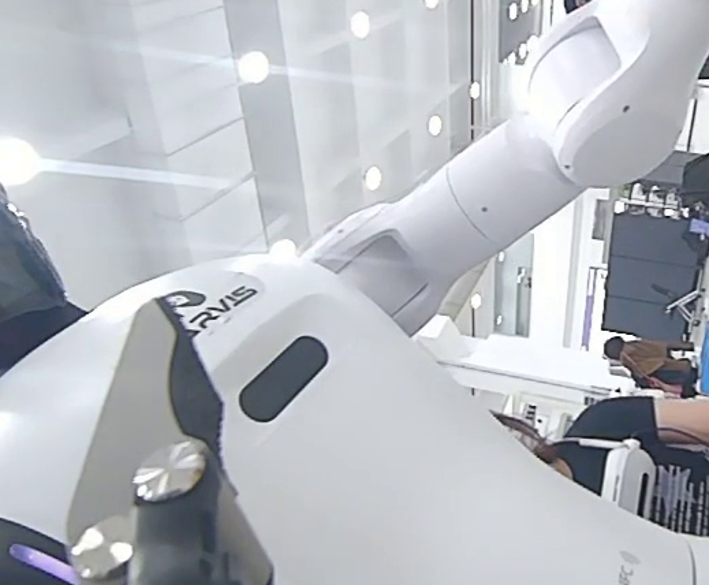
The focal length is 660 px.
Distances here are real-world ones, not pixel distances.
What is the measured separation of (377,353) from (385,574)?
0.452 feet

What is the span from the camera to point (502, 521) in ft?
1.207

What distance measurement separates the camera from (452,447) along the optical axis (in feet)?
1.313

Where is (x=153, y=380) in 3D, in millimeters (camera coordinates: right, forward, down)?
(-30, 111, 13)

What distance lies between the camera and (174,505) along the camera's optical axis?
0.088 m

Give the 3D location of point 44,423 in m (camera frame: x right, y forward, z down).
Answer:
(-0.158, 0.384, 0.067)

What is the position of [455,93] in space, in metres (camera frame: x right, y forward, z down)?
(1.084, 7.366, -2.277)

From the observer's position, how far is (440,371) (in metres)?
0.459

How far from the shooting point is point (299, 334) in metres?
0.415

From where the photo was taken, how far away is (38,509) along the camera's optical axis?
14.01 inches

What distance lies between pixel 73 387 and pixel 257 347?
9.7 centimetres

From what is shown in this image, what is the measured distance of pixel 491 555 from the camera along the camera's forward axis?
0.352 m

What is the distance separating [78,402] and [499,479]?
0.768 feet

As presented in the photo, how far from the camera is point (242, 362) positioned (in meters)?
0.385

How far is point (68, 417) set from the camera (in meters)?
0.382
